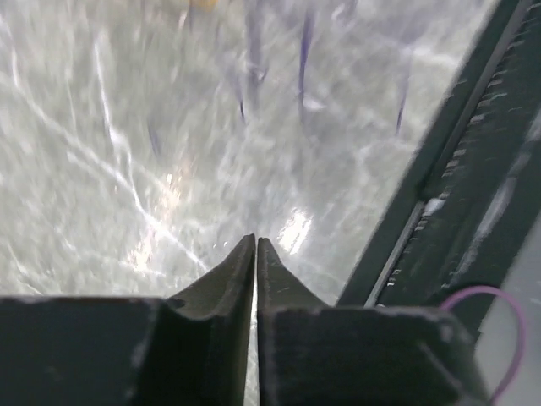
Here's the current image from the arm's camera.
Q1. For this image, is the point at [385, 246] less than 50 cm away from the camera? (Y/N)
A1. Y

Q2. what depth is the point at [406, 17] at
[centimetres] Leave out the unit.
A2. 31.3

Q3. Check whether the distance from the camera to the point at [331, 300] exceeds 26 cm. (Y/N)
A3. Y

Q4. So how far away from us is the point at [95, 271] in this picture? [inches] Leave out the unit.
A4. 12.3

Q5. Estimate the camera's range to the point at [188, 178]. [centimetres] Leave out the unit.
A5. 31.1

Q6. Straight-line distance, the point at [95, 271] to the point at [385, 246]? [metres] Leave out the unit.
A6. 0.287

